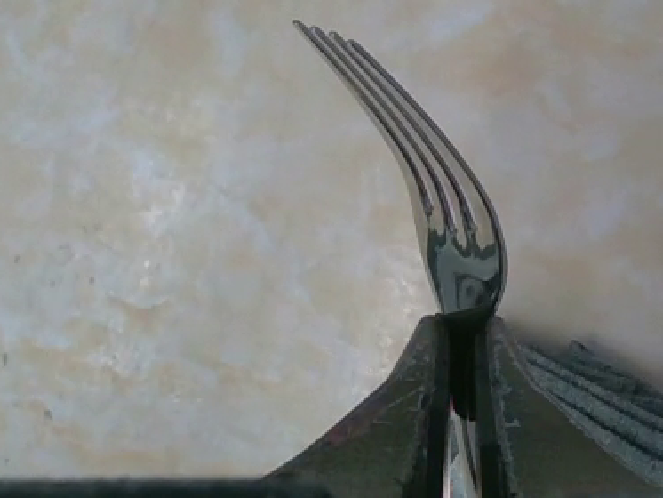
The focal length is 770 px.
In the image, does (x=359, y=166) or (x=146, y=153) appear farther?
(x=146, y=153)

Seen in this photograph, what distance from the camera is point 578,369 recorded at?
23.6cm

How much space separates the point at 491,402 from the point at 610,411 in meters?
0.14

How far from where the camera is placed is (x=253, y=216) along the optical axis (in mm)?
295

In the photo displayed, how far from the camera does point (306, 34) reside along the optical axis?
28.2 centimetres

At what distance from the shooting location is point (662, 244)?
23.5 cm

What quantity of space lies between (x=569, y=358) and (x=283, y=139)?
5.07 inches

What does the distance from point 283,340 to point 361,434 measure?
0.20 m

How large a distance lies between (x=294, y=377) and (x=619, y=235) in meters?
0.13

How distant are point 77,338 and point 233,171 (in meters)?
0.10

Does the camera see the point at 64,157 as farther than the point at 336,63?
Yes

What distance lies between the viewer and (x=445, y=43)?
0.860 feet

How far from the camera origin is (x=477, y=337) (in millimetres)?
129

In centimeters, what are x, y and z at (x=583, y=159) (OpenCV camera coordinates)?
(8.3, -3.0, 24.4)

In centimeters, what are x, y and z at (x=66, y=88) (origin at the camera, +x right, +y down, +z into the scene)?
(-10.1, -6.3, 32.5)

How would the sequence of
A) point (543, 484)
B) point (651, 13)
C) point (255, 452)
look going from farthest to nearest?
point (255, 452) > point (651, 13) > point (543, 484)

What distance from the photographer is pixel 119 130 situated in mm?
316

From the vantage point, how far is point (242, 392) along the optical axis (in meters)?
0.30

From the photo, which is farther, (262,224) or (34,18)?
(34,18)

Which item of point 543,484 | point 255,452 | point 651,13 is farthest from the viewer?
point 255,452

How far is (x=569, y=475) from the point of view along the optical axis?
0.07 metres

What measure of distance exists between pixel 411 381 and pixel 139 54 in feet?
0.78

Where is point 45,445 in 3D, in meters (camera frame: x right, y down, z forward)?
(-0.112, 0.078, 0.337)
